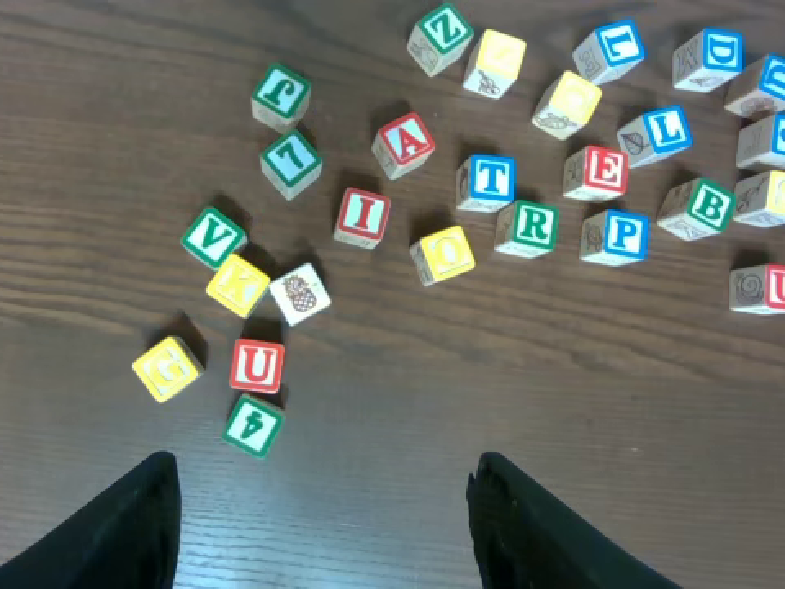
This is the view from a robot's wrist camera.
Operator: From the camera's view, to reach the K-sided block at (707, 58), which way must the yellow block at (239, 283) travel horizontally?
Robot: right
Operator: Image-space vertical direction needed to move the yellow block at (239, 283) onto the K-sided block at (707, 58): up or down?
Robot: up
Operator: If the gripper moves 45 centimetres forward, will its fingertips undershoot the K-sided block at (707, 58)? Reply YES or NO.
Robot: NO
